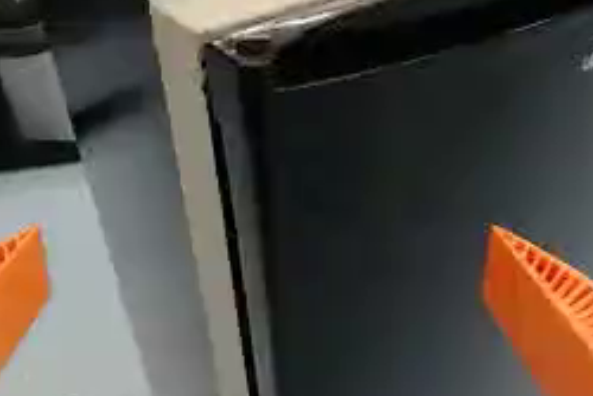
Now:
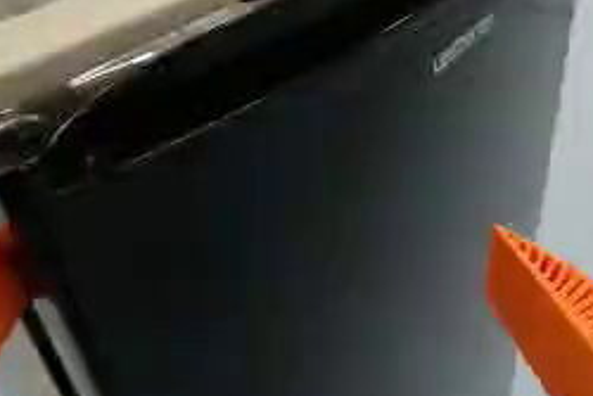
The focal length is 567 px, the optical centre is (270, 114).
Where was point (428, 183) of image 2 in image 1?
[561, 176]
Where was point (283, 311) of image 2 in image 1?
[413, 254]
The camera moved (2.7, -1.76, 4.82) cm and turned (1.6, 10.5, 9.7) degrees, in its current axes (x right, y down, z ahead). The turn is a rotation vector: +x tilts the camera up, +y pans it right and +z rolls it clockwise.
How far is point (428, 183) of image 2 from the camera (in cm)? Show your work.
Match in image 1: (561, 176)
Lens distortion: small
Without the rotation = (561, 176) rotated by (-1.6, -10.5, -9.7) degrees = (448, 149)
Disparity in y = 149 - 183 = -34 px
Pixels from centre = 149 - 114 = 35 px
Depth = (focal length * move down - pixels from centre * move ahead) / disparity = (567 * (-1.76) - 35 * 4.82) / (-34) = (-997.92 - 168.7) / (-34) = -1166.62 / (-34) = 34.3 cm
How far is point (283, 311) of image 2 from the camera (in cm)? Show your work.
Match in image 1: (413, 254)
Lens distortion: small
Without the rotation = (413, 254) rotated by (-1.6, -10.5, -9.7) degrees = (329, 249)
Disparity in y = 249 - 311 = -62 px
Pixels from centre = 249 - 114 = 135 px
Depth = (focal length * move down - pixels from centre * move ahead) / disparity = (567 * (-1.76) - 135 * 4.82) / (-62) = (-997.92 - 650.7) / (-62) = -1648.62 / (-62) = 26.6 cm
